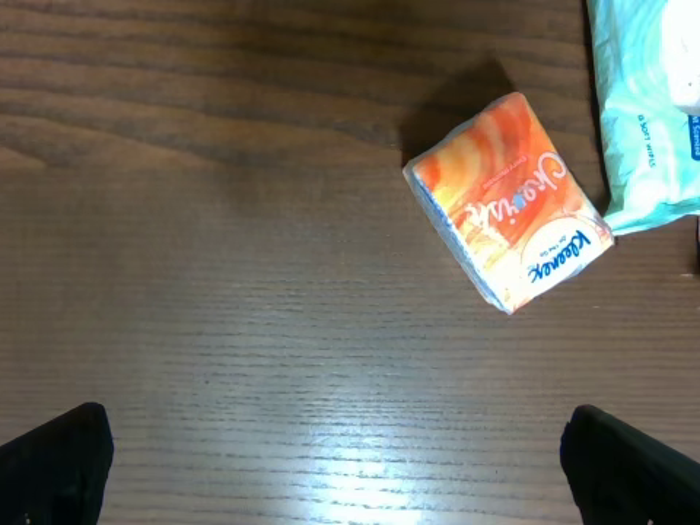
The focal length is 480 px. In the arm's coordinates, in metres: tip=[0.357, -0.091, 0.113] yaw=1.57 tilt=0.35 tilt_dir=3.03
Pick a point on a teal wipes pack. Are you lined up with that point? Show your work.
Teal wipes pack: at (690, 162)
Spot straight below the gripper: (323, 309)
Offset right in the picture ≈ 0.139 m
Offset up in the picture ≈ 0.064 m
Picture right, in the arm's axes = (cos(yaw), sin(yaw)) = (cos(1.57), sin(1.57)) = (0.001, 1.000)
Picture up, in the arm's axes = (-sin(yaw), cos(yaw)) = (-1.000, 0.001)
Move = offset right × picture right + offset up × picture up = 0.139 × (0.001, 1.000) + 0.064 × (-1.000, 0.001) = (-0.064, 0.139) m
New position = tip + move = (0.357, -0.091) + (-0.064, 0.139) = (0.293, 0.048) m
Distance to move = √((-0.064)² + 0.139²) = 0.153 m
Lined up (within 0.02 m)? 0.153 ≥ 0.02, so no
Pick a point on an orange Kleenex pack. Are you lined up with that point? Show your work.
Orange Kleenex pack: at (522, 228)
Spot straight below the gripper: (323, 309)
Offset right in the picture ≈ 0.075 m
Offset up in the picture ≈ 0.039 m
Picture right, in the arm's axes = (cos(yaw), sin(yaw)) = (cos(1.57), sin(1.57)) = (0.001, 1.000)
Picture up, in the arm's axes = (-sin(yaw), cos(yaw)) = (-1.000, 0.001)
Move = offset right × picture right + offset up × picture up = 0.075 × (0.001, 1.000) + 0.039 × (-1.000, 0.001) = (-0.039, 0.075) m
New position = tip + move = (0.357, -0.091) + (-0.039, 0.075) = (0.318, -0.016) m
Distance to move = √((-0.039)² + 0.075²) = 0.085 m
Lined up (within 0.02 m)? 0.085 ≥ 0.02, so no
